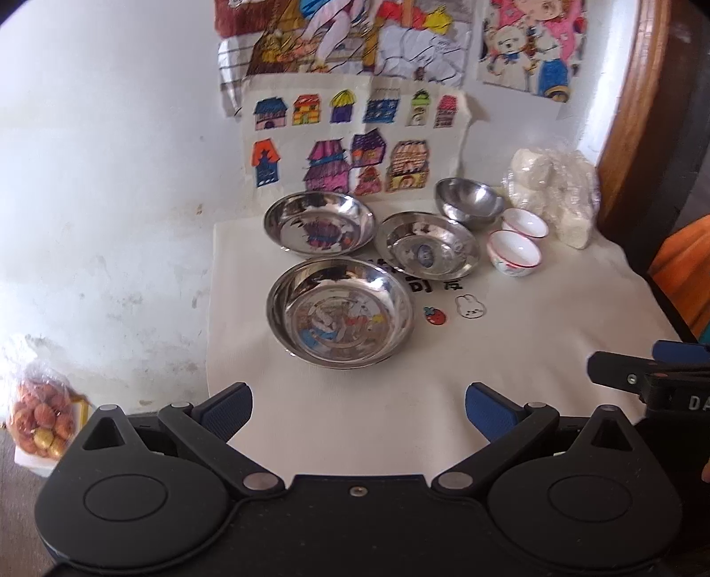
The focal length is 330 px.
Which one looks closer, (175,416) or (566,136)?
(175,416)

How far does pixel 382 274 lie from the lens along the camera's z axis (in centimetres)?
40.2

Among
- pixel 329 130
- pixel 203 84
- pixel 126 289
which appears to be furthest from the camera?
pixel 126 289

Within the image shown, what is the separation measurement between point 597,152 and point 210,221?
2.596 ft

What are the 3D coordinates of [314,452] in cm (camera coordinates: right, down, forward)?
(-4.0, 13.3, 28.1)

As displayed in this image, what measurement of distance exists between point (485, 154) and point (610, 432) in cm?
59.7

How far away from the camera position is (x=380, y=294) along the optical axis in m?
0.40

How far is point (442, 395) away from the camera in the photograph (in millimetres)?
326

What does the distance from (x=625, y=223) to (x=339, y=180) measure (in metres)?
0.66

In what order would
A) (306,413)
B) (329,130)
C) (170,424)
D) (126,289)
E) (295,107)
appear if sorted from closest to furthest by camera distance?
(170,424)
(306,413)
(295,107)
(329,130)
(126,289)

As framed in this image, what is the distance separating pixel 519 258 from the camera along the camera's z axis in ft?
1.54

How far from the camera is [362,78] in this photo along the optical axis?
1.285ft

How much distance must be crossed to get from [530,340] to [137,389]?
0.95 metres

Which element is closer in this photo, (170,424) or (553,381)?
(170,424)

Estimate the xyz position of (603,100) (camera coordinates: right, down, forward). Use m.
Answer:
(0.520, -0.438, 0.454)

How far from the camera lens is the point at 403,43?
363 mm

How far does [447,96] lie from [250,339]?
466mm

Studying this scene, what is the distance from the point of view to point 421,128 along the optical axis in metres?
0.48

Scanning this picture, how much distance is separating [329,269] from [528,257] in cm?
30.3

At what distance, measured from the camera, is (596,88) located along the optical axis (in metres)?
0.46

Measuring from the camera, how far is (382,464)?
0.28 m

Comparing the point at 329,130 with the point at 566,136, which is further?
the point at 566,136

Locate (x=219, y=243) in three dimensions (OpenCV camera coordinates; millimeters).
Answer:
(-209, -94, 462)
